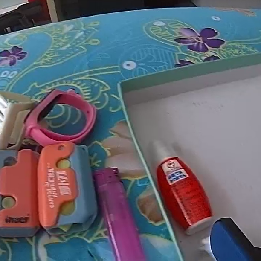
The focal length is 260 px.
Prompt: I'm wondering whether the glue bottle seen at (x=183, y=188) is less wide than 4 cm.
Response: Yes.

